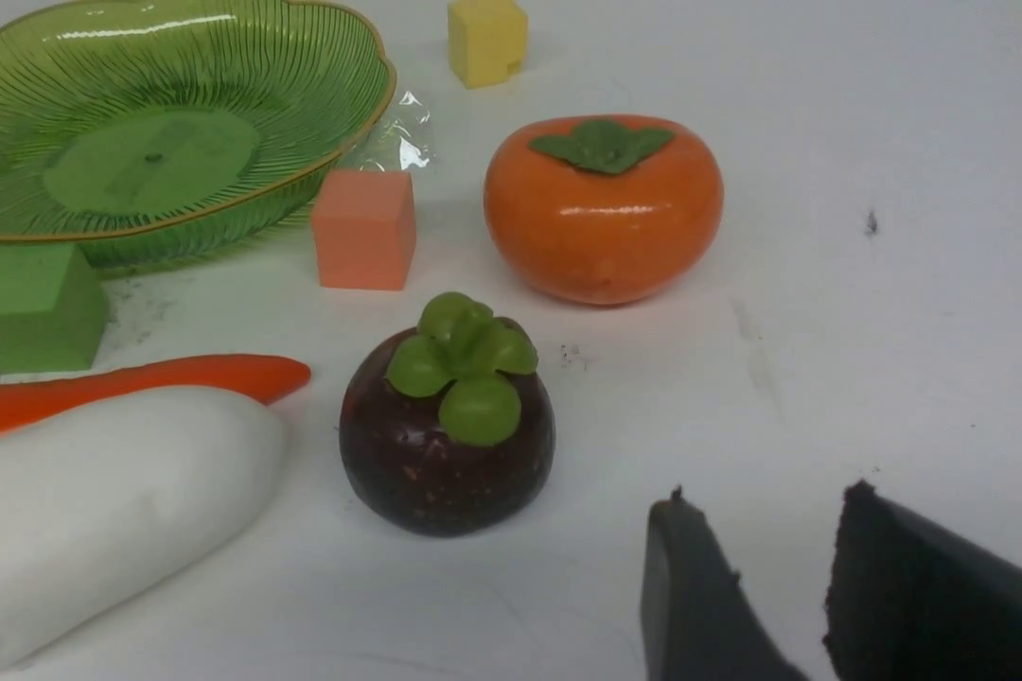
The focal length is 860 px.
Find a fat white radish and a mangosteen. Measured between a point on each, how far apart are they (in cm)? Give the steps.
Fat white radish: at (48, 523), depth ≈ 21.1 cm
Mangosteen: at (448, 419), depth ≈ 22.2 cm
Offset in the image plane ≈ 10.1 cm
Depth offset = 22.2 − 21.1 = 1.1 cm
Straight-line distance = √(offset in the image plane² + depth offset²) = √(10.1² + 1.1²) = 10.2 cm
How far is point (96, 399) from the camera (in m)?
0.274
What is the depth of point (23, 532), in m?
0.209
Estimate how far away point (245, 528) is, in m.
0.263
